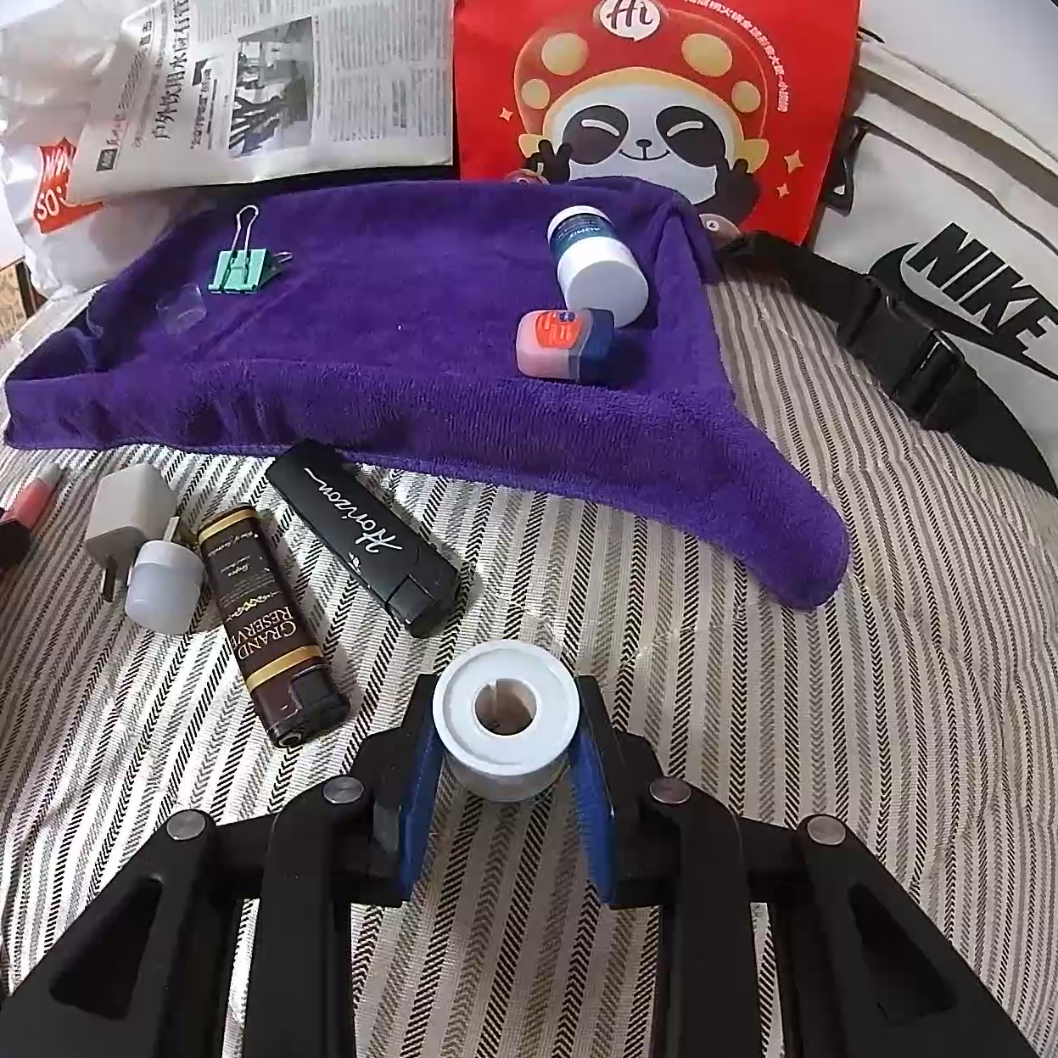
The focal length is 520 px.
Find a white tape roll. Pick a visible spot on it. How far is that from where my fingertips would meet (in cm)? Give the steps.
Where the fingertips would meet: pixel (510, 701), depth ≈ 12.9 cm
White tape roll: pixel (506, 702), depth ≈ 10.4 cm
Ahead = object depth − fingertip depth = 10.4 − 12.9 = -2.5 cm
Right of the fingertips ≈ -0.1 cm
Down from the fingertips ≈ -0.7 cm
Distance = √(ahead² + right² + down²) = √((-2.5)² + (-0.1)² + (-0.7)²) = 2.6 cm
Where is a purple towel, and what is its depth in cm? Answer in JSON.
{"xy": [379, 350], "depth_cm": 20.1}
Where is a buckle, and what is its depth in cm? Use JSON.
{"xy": [917, 366], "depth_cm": 18.0}
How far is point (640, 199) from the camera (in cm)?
23.2
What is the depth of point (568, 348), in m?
0.173
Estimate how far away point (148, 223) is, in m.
0.281
